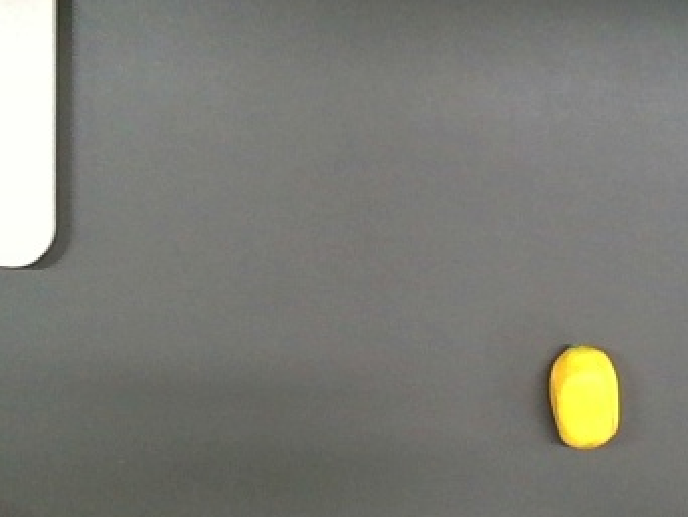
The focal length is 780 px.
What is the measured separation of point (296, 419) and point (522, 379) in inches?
7.32

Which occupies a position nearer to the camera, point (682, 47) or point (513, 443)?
point (682, 47)

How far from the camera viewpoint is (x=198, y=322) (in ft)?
2.106

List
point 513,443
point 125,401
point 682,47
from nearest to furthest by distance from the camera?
point 682,47 → point 513,443 → point 125,401

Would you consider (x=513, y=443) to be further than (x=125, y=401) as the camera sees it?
No

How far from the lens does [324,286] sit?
62.4 cm

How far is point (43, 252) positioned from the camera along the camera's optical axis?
0.650m

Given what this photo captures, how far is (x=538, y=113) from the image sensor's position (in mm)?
585

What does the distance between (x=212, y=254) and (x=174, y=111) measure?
0.115 meters

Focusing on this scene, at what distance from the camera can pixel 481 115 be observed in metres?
0.591

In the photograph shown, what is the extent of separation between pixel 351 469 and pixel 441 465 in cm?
7.4

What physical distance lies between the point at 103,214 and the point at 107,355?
114 mm

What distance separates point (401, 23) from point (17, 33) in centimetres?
29.7

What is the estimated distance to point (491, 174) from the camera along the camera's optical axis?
0.595 metres

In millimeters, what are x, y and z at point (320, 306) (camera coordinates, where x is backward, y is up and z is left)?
(-626, -39, 17)

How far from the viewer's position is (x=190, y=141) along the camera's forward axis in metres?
0.626

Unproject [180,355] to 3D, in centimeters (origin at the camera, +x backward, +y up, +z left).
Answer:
(-64.7, -7.8, 13.0)

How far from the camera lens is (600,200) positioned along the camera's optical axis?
585mm

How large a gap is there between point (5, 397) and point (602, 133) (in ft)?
1.732

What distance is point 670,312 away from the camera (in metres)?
0.586

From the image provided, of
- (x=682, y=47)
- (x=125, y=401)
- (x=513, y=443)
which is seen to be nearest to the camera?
(x=682, y=47)

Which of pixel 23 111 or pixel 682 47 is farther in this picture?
pixel 23 111

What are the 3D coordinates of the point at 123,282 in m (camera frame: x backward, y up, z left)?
(-0.647, -0.020, 0.174)
